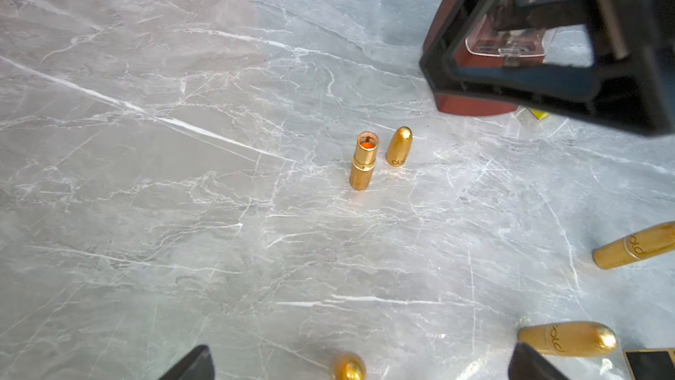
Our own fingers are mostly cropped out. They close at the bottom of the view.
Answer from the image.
**teleop check: sideways distance from claw to the gold lipstick tube at (667, 237) in centimetres? A rough figure will do.**
21 to the right

**What's the remaining forward stroke to the rounded gold cap at (401, 141) in centimetres? A rough figure will do. Number only.**
19

**Relative to my fingertips, how far to the side is the rounded gold cap at (401, 141) in centimetres? A rough figure will do.**
3 to the right

